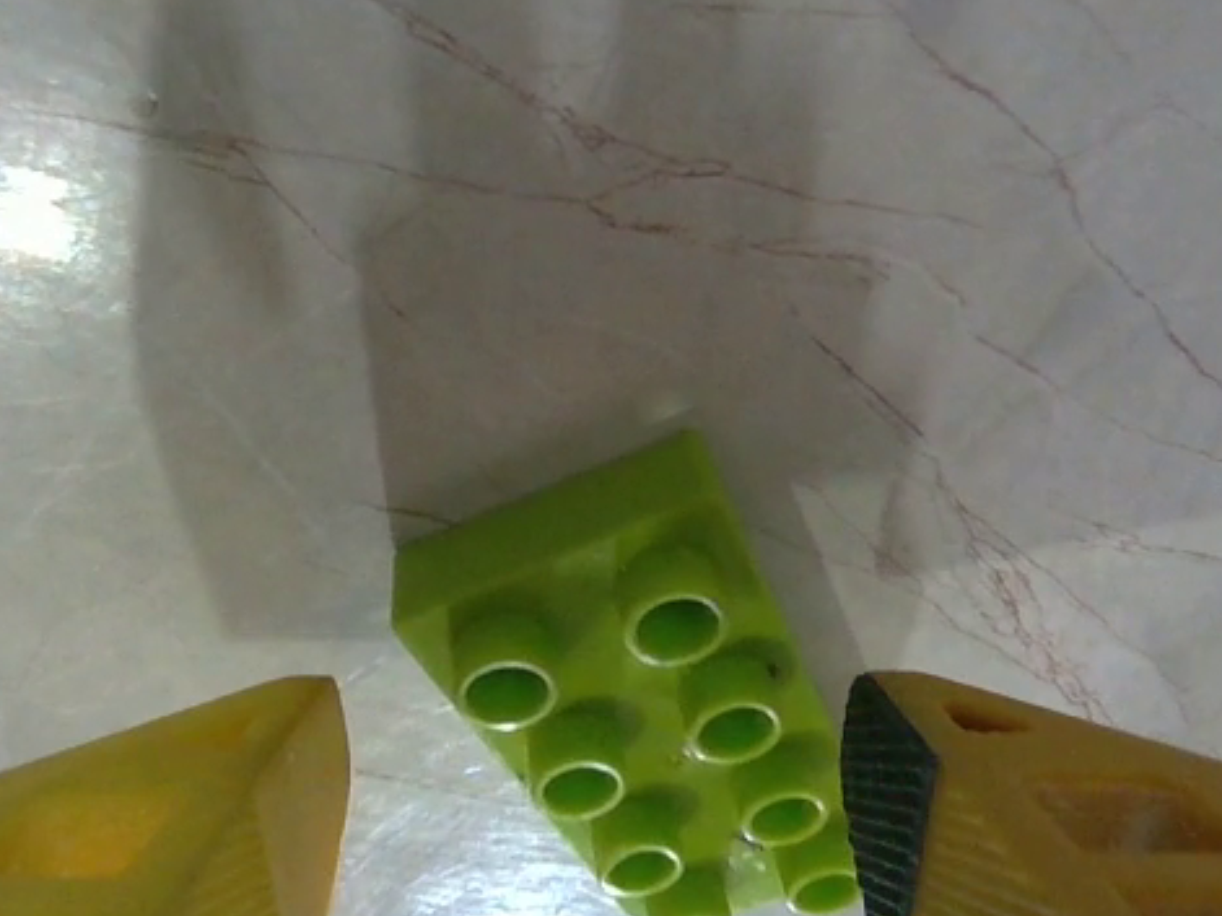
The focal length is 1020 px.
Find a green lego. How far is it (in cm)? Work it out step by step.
Position in the image: (598, 621)
Endpoints: (521, 775), (791, 650)
Size in pixels = sqrt((791 - 521)^2 + (775 - 650)^2) = 298 px
True size: about 2.9 cm
Distance from the camera = focal length * true size / size in pixels = 1020 * 2.9 / 298 = 9.9 cm
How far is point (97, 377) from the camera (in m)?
0.08
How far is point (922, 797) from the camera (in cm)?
7.6
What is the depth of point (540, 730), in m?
0.10
